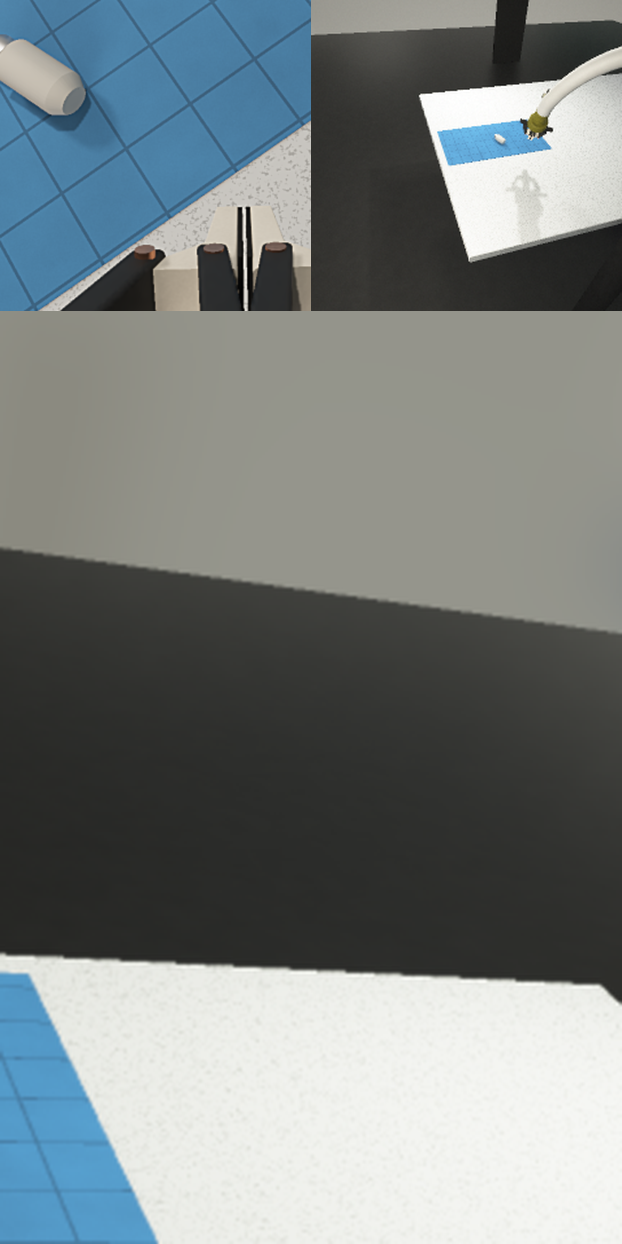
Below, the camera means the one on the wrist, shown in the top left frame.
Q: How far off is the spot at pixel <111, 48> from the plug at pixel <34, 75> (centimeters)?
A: 4.3 centimeters
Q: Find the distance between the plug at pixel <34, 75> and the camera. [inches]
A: 11.2 inches
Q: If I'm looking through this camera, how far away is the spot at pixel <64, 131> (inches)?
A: 11.8 inches
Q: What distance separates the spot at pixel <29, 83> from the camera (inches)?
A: 11.2 inches
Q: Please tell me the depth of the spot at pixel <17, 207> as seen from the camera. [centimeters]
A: 29.9 centimeters
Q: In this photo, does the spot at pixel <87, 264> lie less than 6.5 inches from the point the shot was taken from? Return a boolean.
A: false
